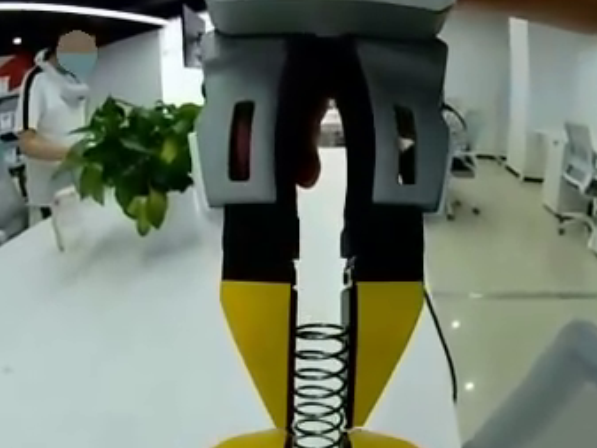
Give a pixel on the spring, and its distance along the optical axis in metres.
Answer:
[321, 393], 0.107 metres

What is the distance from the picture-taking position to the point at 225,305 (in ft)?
0.333

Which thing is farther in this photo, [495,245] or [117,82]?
[117,82]

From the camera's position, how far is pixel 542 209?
312.9 centimetres

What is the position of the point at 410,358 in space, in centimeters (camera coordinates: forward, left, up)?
(41.5, -13.3, -16.1)

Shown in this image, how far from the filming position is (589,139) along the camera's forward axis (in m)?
2.232

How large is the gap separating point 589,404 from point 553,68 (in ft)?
16.029

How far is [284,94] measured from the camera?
11.2 centimetres

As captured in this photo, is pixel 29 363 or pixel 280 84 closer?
pixel 280 84

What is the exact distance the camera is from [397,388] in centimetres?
37.0

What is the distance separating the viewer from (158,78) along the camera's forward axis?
5540 mm

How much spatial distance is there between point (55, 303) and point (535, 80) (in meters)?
4.891

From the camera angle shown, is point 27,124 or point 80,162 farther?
point 27,124

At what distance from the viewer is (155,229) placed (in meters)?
0.738

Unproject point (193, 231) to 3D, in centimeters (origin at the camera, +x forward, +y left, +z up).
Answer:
(82.3, 23.6, -1.3)

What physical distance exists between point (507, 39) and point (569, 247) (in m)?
3.513

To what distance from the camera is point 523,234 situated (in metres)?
2.608

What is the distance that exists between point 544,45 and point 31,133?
498.2 cm
